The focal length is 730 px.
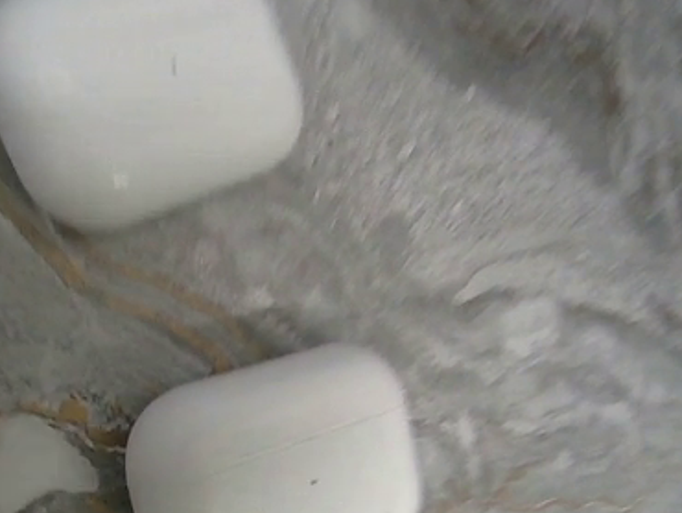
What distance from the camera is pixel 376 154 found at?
18.0 cm

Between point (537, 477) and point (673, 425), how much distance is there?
0.204ft

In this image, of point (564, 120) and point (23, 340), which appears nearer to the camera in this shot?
point (23, 340)

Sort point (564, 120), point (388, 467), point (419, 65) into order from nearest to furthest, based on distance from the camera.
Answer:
point (388, 467), point (419, 65), point (564, 120)

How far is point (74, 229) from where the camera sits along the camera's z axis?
13.4 centimetres

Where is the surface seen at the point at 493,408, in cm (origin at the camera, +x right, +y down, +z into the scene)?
(3.9, 3.9, 18.8)

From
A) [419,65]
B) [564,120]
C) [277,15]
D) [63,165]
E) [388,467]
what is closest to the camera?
[63,165]

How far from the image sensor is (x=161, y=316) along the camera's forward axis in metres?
0.14

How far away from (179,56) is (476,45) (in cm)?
10.2

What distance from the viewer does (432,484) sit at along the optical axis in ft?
0.57

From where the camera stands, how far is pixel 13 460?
0.12 m

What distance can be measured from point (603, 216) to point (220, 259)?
128mm

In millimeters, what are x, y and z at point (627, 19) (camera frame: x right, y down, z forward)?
(92, -76, 248)

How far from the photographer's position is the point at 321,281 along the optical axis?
0.16 metres

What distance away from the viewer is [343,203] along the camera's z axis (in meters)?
0.17

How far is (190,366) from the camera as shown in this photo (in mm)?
143

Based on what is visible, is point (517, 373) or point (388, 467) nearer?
point (388, 467)

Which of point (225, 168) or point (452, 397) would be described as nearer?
point (225, 168)

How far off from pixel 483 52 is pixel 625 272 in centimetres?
7.9

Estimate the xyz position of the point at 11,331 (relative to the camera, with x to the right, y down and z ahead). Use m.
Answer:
(-0.059, 0.013, 0.125)

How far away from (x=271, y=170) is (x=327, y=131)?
0.02 metres

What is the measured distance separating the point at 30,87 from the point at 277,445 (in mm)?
74

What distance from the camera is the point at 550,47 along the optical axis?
224mm
